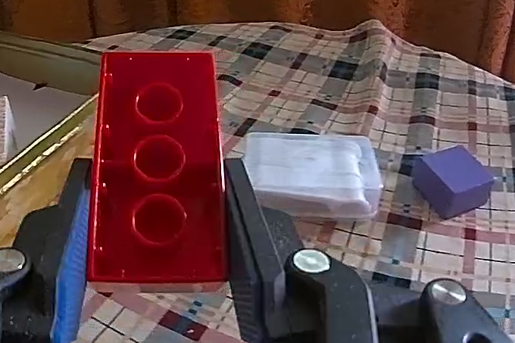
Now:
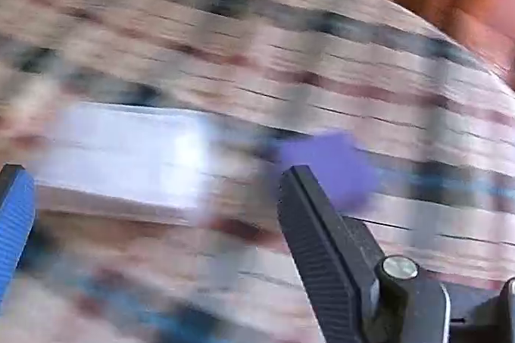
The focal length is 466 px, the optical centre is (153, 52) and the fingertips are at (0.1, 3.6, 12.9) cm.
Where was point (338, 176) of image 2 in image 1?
[461, 180]
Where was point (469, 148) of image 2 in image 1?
out of view
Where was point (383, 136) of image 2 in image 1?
[485, 154]
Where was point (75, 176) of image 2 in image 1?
[279, 184]
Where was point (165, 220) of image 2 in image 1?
[350, 214]
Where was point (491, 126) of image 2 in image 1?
out of view
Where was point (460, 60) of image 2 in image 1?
out of view
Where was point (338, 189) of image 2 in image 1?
[462, 189]
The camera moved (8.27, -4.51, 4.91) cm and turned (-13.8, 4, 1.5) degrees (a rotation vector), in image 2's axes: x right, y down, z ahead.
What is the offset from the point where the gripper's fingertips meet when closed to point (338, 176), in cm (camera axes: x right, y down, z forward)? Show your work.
Same point in image 1: (461, 180)
Lens distortion: too large to triangulate
Estimated depth ≈ 18.8 cm
Right of the camera ≈ 8.1 cm
Down from the camera ≈ 5.5 cm
Offset = (right, down, depth) - fingertips = (8.1, 5.5, 18.8) - (0.1, 3.6, 12.9) = (8.0, 1.9, 5.9) cm
Between the fingers? no
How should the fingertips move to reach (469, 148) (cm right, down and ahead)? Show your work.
Same point in image 1: out of view, so can't triangulate
Estimated depth ≈ 20.1 cm
Right of the camera ≈ 16.7 cm
Down from the camera ≈ 5.1 cm
Offset = (right, down, depth) - fingertips = (16.7, 5.1, 20.1) - (0.1, 3.6, 12.9) = (16.6, 1.5, 7.2) cm
Between the fingers? no
